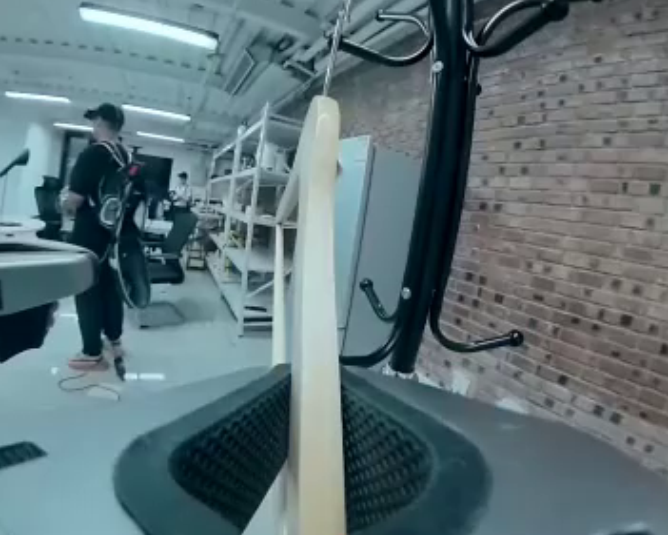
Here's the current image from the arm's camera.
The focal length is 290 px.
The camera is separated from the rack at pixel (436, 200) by 0.293 m.
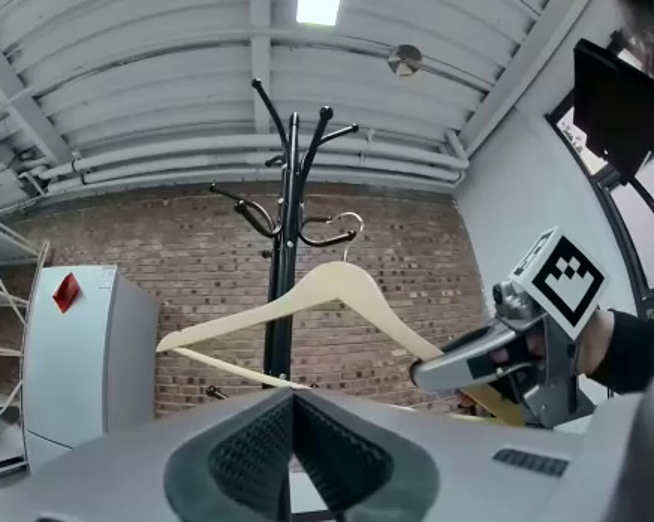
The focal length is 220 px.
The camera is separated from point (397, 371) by 1.472 m.
